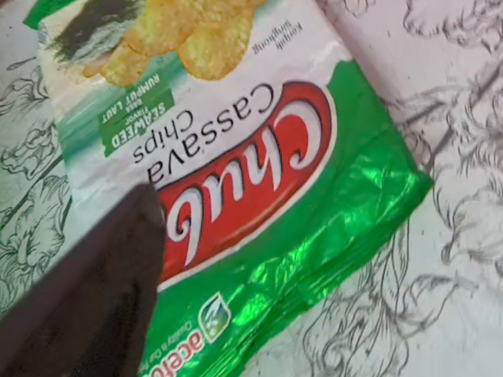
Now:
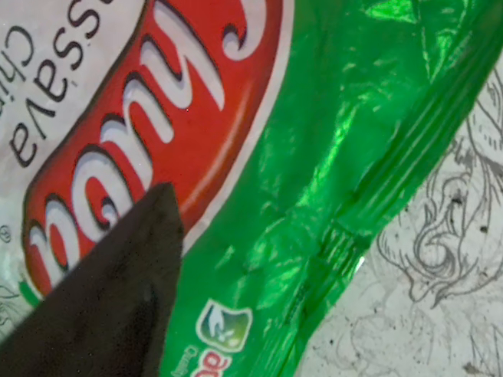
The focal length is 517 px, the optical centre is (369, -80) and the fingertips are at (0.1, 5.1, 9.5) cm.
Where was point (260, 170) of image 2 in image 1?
[279, 228]
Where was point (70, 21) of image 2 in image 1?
[217, 120]
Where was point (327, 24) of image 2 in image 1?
[342, 167]
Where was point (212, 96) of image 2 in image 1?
[273, 181]
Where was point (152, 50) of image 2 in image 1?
[252, 149]
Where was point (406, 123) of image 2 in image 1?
[355, 240]
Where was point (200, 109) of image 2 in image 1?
[263, 186]
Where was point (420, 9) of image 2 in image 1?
[384, 181]
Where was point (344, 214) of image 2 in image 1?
[303, 282]
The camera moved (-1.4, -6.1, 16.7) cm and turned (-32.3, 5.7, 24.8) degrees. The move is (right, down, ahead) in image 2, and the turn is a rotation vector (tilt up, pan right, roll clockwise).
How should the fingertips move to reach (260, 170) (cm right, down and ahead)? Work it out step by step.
Match in image 1: (279, 228)
Lens distortion: small
Without the rotation = (279, 228) rotated by (32.3, -5.7, -24.8) degrees = (305, -67)
Shift in y = -67 - 170 = -237 px
Pixels from centre = -67 - (-80) = 13 px
Depth = (focal length * move down - pixels from centre * move ahead) / shift = (517 * (-6.1) - 13 * 16.7) / (-237) = (-3153.7 - 217.1) / (-237) = -3370.8 / (-237) = 14.2 cm
Right of the camera: about -3.0 cm
Down from the camera: about 6.4 cm
From the fingertips = (right, down, depth) - fingertips = (-3.0, 6.4, 14.2) - (0.1, 5.1, 9.5) = (-3.1, 1.3, 4.7) cm
Would the fingertips close on that exact spot? no
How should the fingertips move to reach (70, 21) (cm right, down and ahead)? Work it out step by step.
Match in image 1: (217, 120)
Lens distortion: small, but non-square pixels can throw off triangulation
Depth by eye: about 16.2 cm
Right of the camera: about -9.4 cm
Down from the camera: about 3.0 cm
From the fingertips = (right, down, depth) - fingertips = (-9.4, 3.0, 16.2) - (0.1, 5.1, 9.5) = (-9.5, -2.1, 6.7) cm
Would the fingertips close on that exact spot? no
